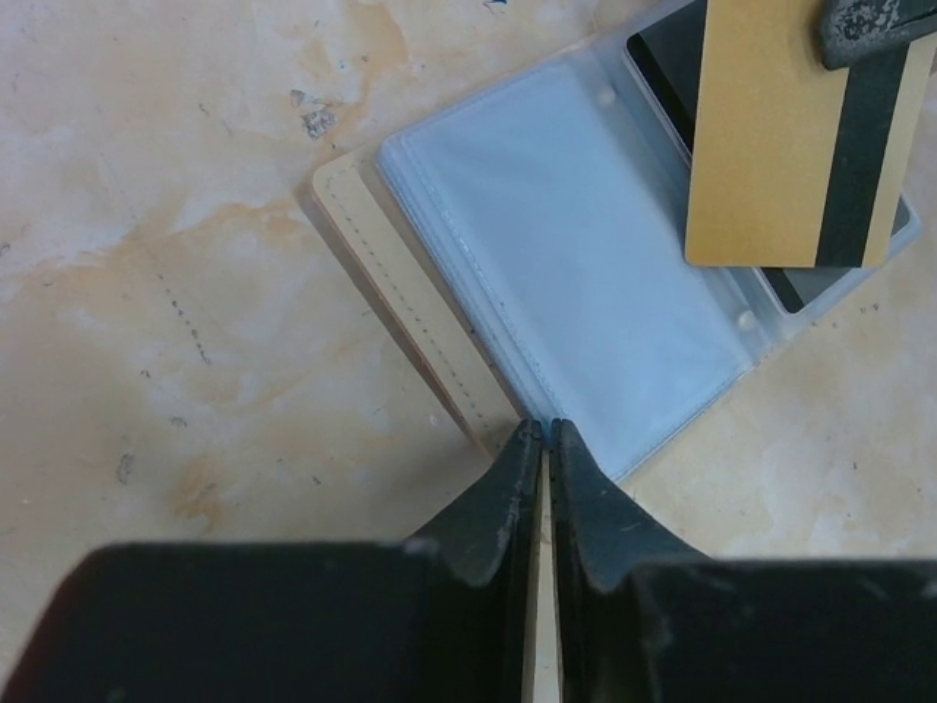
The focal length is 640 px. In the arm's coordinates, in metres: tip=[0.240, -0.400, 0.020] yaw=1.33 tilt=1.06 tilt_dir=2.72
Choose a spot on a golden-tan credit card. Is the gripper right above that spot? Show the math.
Golden-tan credit card: at (772, 147)
Spot straight below the gripper: (534, 434)
Offset right in the image ~ 0.051 m
Offset up in the image ~ 0.069 m
Image right, in the arm's axes = (cos(yaw), sin(yaw)) = (cos(1.33), sin(1.33)) = (0.238, 0.971)
Image up, in the arm's axes = (-sin(yaw), cos(yaw)) = (-0.971, 0.238)
Move = offset right * image right + offset up * image up = 0.051 * (0.238, 0.971) + 0.069 * (-0.971, 0.238) = (-0.055, 0.066) m
Goal = tip + move = (0.240, -0.400) + (-0.055, 0.066) = (0.185, -0.334) m
Length of the move = sqrt((-0.055)**2 + 0.066**2) = 0.086 m
Lined up (within 0.02 m)? 0.086 >= 0.02, so no
